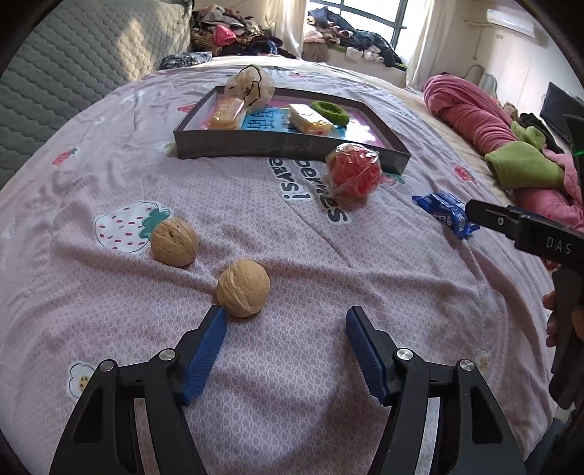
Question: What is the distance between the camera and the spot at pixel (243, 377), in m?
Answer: Depth: 0.10 m.

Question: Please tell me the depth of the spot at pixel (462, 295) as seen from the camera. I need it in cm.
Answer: That's 14 cm.

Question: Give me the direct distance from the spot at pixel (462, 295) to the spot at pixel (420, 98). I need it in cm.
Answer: Approximately 154 cm.

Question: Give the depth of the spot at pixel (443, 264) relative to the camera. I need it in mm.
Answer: Maybe 165 mm.

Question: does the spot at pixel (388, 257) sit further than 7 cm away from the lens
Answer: yes

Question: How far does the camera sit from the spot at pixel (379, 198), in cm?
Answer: I'd estimate 21 cm.

